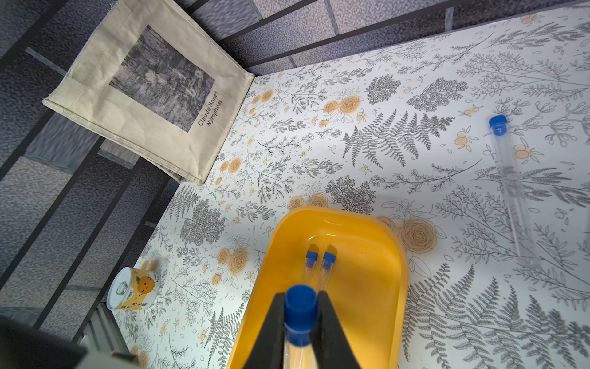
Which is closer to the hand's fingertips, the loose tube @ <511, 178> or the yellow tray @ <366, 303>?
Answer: yellow tray
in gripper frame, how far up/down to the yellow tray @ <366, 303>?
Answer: 0.136 m down
